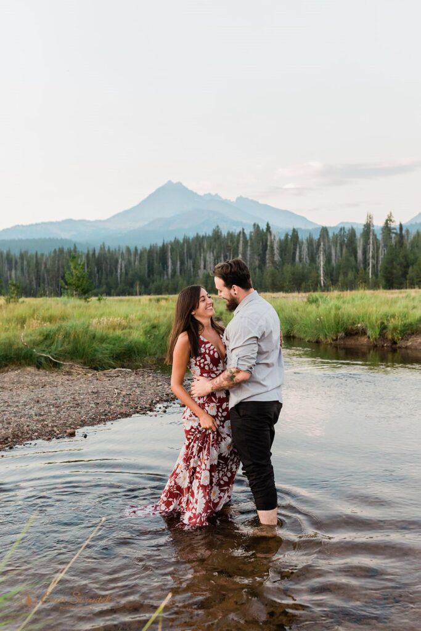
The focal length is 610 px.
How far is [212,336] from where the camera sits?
5.11 m

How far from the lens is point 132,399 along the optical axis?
1099 cm

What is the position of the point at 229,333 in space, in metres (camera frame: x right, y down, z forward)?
(0.15, 0.14, 4.68)

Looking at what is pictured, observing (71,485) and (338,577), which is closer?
(338,577)

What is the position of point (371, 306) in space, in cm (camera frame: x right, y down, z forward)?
(576, -32, 2169)

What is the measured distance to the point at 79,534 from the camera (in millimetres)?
5145

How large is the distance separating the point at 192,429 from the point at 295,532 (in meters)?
1.25

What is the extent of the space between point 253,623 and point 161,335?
46.5 feet

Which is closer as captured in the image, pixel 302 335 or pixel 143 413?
pixel 143 413

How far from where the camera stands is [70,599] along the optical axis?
13.5 feet

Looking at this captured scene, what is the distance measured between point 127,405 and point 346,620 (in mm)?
7129

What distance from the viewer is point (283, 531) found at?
5211 mm

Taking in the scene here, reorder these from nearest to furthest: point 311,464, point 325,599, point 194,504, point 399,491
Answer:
point 325,599 → point 194,504 → point 399,491 → point 311,464

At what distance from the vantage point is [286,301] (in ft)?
98.1

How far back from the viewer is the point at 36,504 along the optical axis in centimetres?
586

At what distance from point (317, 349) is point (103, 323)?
22.4 ft

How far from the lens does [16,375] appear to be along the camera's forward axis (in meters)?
12.5

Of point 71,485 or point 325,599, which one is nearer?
point 325,599

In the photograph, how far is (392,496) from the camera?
6.02 meters

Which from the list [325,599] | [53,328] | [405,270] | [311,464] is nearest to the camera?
[325,599]

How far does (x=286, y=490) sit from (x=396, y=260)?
76.7 meters

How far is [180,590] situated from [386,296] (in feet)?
80.2

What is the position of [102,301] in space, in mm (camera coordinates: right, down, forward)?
(-5864, -783, 32875)
